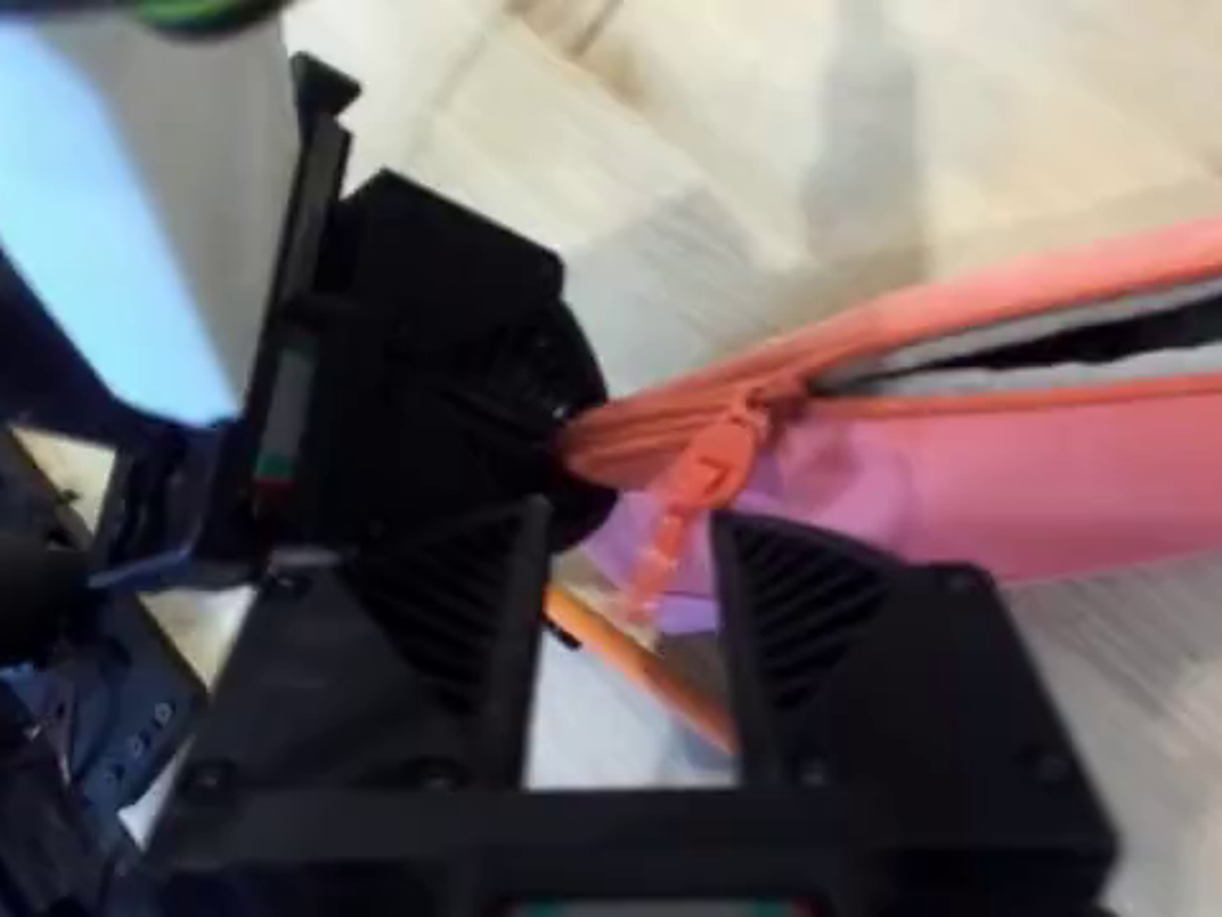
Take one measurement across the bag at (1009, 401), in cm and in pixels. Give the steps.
Real size: about 7.7 cm
Endpoints: (980, 274), (1049, 577)
Size in pixels = sqrt((1049 - 980)^2 + (577 - 274)^2) = 311 px
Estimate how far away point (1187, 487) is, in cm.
19.6
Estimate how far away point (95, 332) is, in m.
0.13
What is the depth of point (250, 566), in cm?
16.1
